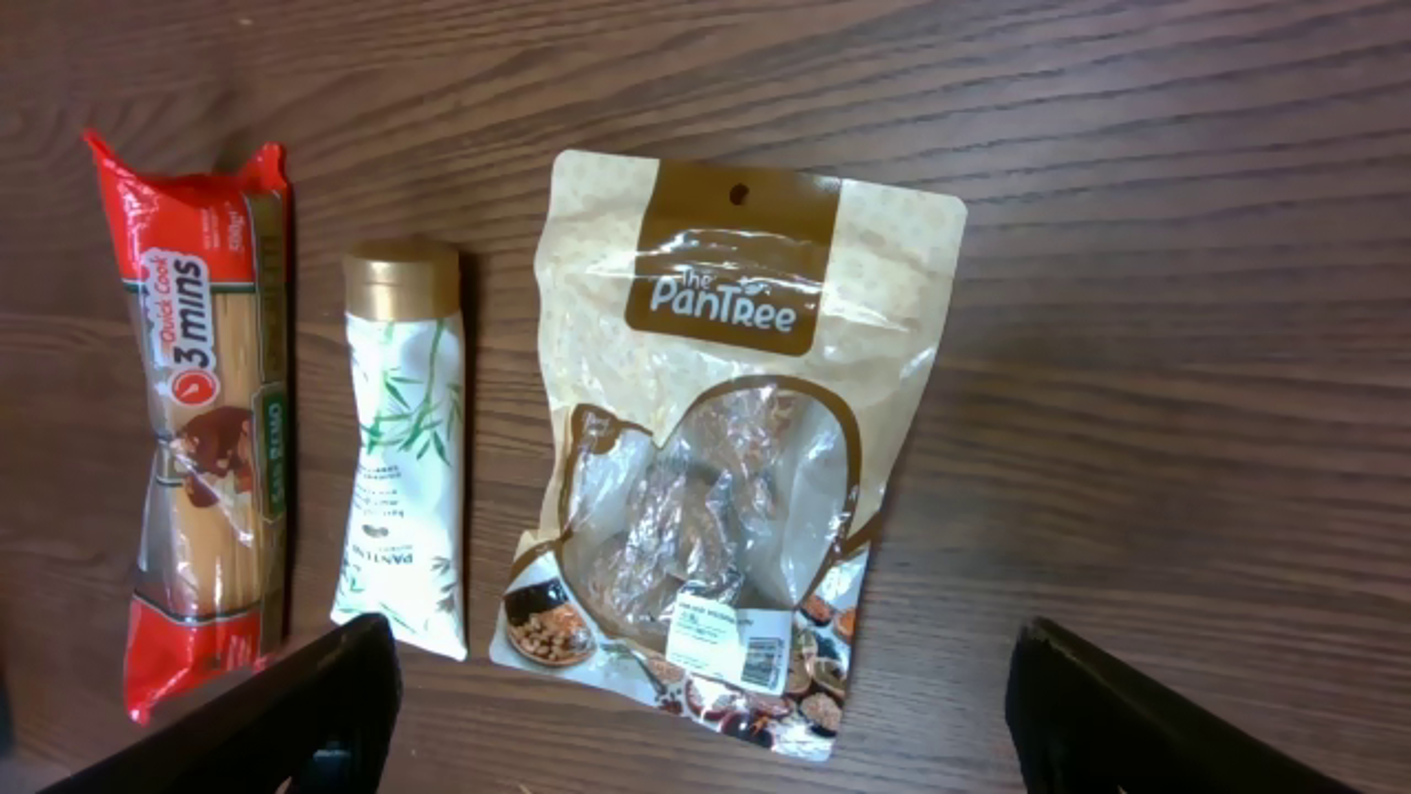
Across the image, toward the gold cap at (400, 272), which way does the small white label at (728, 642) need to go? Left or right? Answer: Left
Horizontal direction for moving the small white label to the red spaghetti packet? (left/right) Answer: Left
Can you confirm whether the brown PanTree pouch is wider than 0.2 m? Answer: Nope
